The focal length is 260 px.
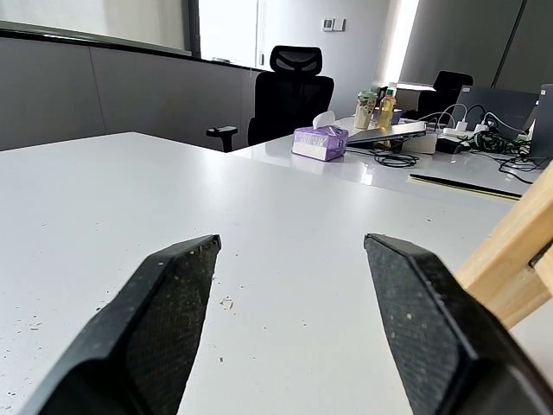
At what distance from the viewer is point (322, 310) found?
0.662 feet

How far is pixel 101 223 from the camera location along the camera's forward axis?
0.916ft

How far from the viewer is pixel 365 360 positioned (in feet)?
0.552

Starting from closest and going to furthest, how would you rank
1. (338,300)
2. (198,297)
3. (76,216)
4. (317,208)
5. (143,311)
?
(143,311) < (198,297) < (338,300) < (76,216) < (317,208)

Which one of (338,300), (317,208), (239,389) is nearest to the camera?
(239,389)

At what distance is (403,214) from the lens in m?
0.382

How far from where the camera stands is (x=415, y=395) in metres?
0.065

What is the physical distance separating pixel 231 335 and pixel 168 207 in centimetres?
20.9

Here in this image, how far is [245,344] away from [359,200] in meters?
0.306

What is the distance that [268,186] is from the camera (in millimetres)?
429

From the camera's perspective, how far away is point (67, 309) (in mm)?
180

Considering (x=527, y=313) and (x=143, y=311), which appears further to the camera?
(x=527, y=313)

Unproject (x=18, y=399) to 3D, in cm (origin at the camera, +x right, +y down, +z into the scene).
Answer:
(-13.5, 8.8, 12.8)

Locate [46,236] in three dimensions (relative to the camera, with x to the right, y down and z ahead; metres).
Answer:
(-0.228, 0.011, 0.249)

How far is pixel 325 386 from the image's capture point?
0.494 feet

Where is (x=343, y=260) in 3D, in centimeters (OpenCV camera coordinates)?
(5.8, 3.6, 26.3)

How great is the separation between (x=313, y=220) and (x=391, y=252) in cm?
25.8

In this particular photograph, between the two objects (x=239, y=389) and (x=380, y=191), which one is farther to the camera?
(x=380, y=191)

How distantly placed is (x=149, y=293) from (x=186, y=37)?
1963mm

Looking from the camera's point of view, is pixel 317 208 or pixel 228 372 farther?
pixel 317 208

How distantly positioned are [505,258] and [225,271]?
19.2cm

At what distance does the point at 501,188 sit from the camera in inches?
21.82
